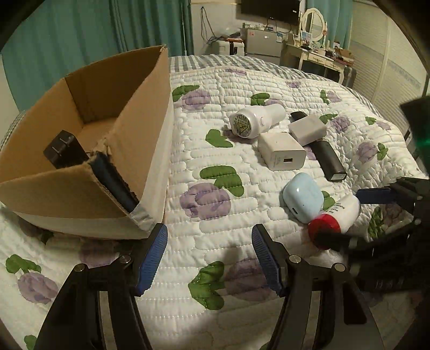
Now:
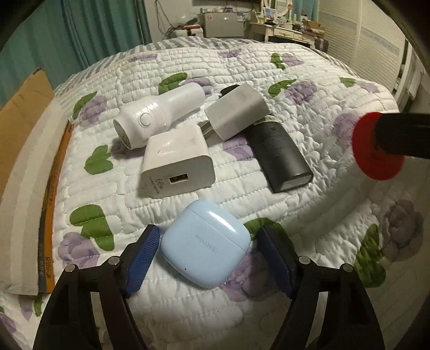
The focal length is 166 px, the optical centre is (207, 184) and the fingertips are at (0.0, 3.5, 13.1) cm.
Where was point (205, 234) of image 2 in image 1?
[312, 189]
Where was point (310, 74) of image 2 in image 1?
[346, 111]
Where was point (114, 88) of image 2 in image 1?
[216, 89]
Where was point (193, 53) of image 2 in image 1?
[271, 78]
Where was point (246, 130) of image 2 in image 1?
[311, 143]
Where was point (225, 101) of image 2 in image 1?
[302, 122]
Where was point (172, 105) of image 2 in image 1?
[271, 116]
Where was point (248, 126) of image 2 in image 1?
[313, 141]
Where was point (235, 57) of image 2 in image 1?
[297, 88]
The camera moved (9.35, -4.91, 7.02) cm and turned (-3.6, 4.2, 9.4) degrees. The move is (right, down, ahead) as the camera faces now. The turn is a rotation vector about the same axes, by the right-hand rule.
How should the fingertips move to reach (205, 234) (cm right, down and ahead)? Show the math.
Same point in image 1: (312, 189)
Lens distortion: too large to triangulate
Depth ≈ 9.0 cm
Right of the camera = (x - centre x) × depth / focal length = (205 - 207) × 9.0 / 166 = -0.1 cm
Down from the camera = (y - centre y) × depth / focal length = (234 - 184) × 9.0 / 166 = 2.7 cm
From the fingertips = (right, down, depth) - fingertips = (-0.1, 2.7, 9.0) - (0.0, 3.5, 13.1) = (-0.1, -0.8, -4.1) cm
Between the fingers? maybe
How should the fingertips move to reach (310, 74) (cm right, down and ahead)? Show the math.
Same point in image 1: (346, 111)
Lens distortion: too large to triangulate
Depth ≈ 16.8 cm
Right of the camera ≈ 15.0 cm
Down from the camera ≈ -16.0 cm
From the fingertips = (right, down, depth) - fingertips = (15.0, -16.0, 16.8) - (0.0, 3.5, 13.1) = (15.0, -19.5, 3.7) cm
Between the fingers? no
